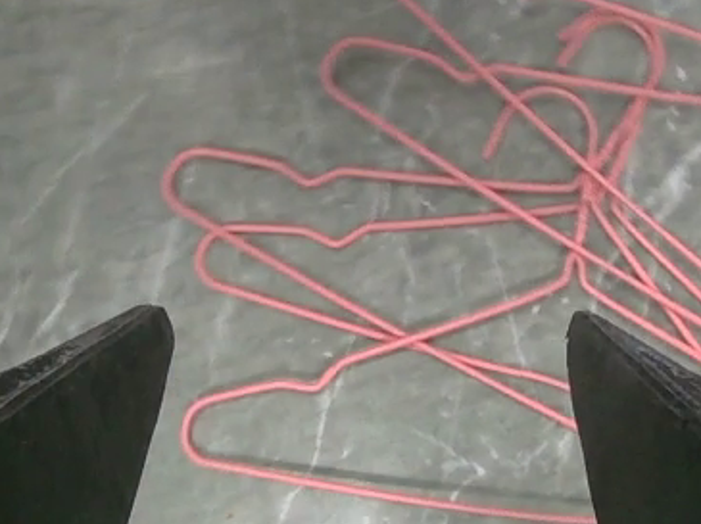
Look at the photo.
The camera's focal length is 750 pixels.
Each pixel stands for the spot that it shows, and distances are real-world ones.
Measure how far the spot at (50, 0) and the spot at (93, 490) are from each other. My estimate is 35.0 centimeters.
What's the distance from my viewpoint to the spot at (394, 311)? Somewhere near 40.7 centimeters.
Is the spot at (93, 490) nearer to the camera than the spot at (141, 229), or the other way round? That's the spot at (93, 490).
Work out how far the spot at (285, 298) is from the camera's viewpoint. Approximately 40.5 centimeters.
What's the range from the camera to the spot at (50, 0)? 40.1 centimeters.
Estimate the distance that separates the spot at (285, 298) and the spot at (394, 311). 5.9 centimeters
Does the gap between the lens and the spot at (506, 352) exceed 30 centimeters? yes
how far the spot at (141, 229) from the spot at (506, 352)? approx 20.6 centimeters
